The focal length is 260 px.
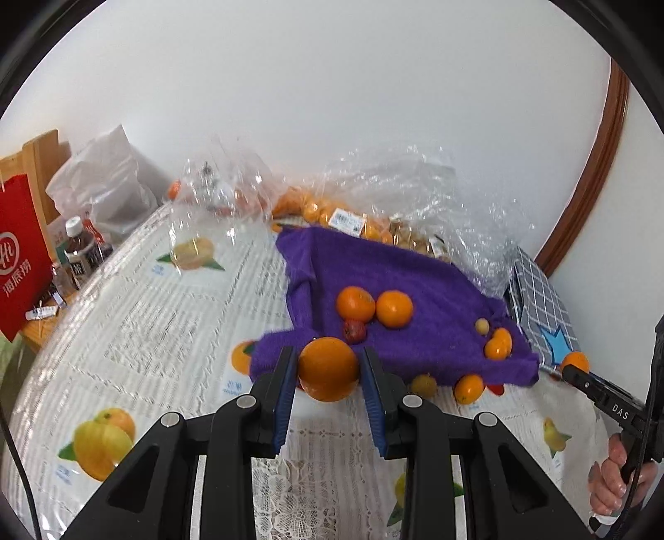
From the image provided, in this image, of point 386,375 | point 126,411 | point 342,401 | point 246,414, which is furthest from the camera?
point 342,401

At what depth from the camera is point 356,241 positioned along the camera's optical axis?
1.185 feet

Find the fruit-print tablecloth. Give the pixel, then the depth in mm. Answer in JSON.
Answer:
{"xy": [137, 328], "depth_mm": 184}

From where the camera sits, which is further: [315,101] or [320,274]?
[315,101]

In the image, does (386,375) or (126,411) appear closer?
(386,375)

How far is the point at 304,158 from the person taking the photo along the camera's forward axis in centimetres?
44.4

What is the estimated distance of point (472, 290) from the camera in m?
0.388

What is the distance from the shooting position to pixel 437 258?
1.431ft

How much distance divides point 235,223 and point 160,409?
0.261m

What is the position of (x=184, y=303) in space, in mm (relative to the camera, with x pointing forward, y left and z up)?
(224, 143, -15)

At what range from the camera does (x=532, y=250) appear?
589 mm

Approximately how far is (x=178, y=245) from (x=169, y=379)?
0.526 ft

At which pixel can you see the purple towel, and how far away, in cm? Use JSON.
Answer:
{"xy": [419, 287], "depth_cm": 36.8}

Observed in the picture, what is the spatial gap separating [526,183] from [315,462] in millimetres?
710

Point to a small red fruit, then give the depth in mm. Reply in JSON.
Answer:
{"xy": [354, 330], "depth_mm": 240}

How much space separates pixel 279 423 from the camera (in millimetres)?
73

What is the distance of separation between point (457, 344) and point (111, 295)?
1.351 feet

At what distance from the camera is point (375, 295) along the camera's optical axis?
321 millimetres

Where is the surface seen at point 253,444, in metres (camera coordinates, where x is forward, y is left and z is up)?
(0.064, 0.023, -0.047)

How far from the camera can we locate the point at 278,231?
0.376 metres

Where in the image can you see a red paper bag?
(19, 245)
